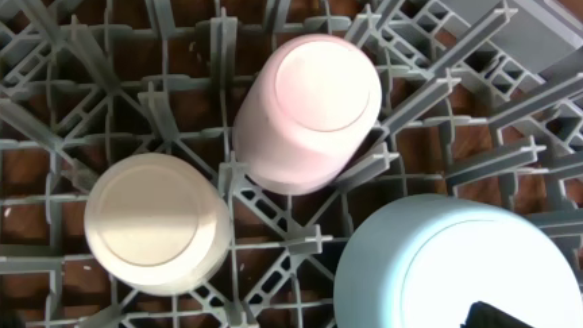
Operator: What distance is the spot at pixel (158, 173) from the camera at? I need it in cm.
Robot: 18.6
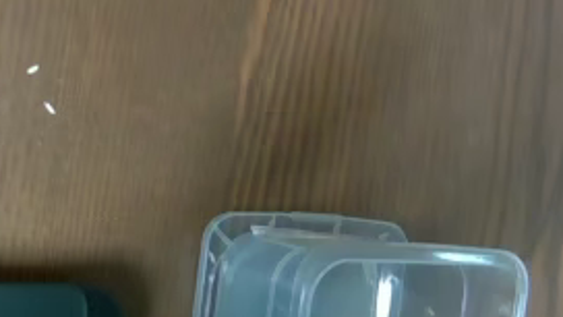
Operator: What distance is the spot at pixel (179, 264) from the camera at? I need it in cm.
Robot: 38.1
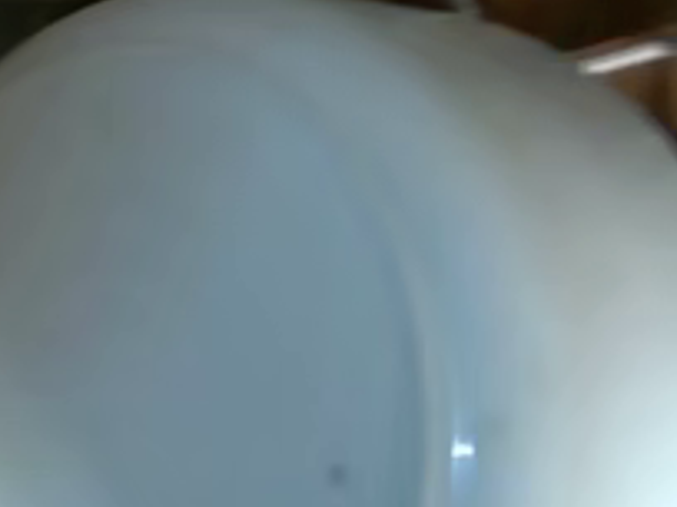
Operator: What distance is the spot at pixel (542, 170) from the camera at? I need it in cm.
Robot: 11.2
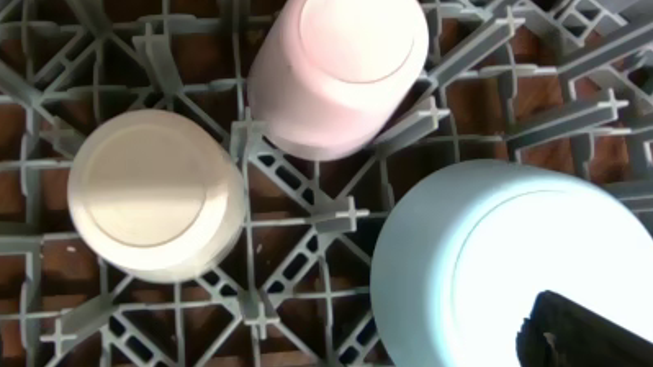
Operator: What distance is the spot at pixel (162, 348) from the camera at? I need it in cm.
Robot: 26.8
